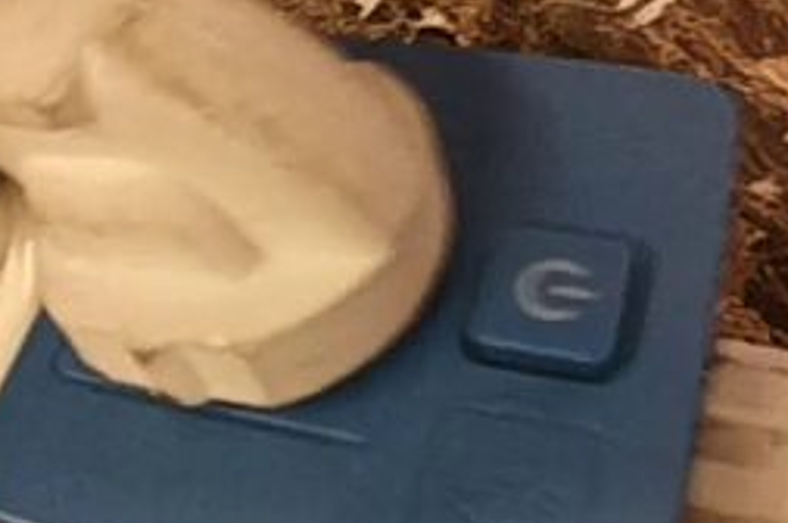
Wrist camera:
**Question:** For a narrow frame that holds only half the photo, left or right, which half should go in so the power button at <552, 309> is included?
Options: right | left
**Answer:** right

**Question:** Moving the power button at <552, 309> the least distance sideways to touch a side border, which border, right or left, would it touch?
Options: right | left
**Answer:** right

